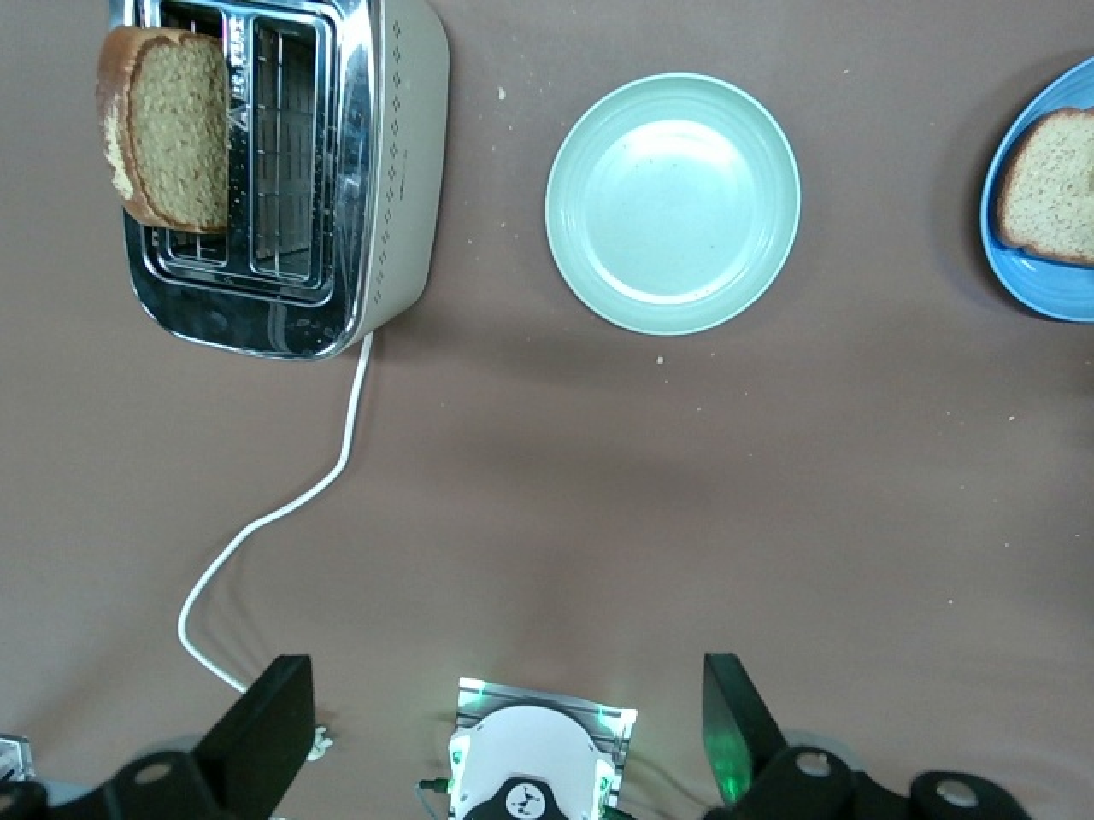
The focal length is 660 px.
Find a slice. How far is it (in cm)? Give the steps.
Location: (1046, 195)
Opposite edges: (1045, 117), (1045, 257)
Size in pixels = 257 - 117 = 140 px
True size ≈ 10.3 cm
Distance from the camera = focal length * true size / size in pixels = 660 * 10.3 / 140 = 48.6 cm
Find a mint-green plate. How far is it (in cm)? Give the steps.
Location: (674, 187)
Opposite edges: (672, 74), (672, 333)
Size in pixels = 333 - 74 = 259 px
True size ≈ 19.8 cm
Distance from the camera = focal length * true size / size in pixels = 660 * 19.8 / 259 = 50.5 cm
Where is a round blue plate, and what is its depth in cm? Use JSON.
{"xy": [1057, 289], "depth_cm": 53.0}
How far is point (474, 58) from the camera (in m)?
0.515
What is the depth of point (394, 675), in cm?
73.0
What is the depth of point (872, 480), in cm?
60.7
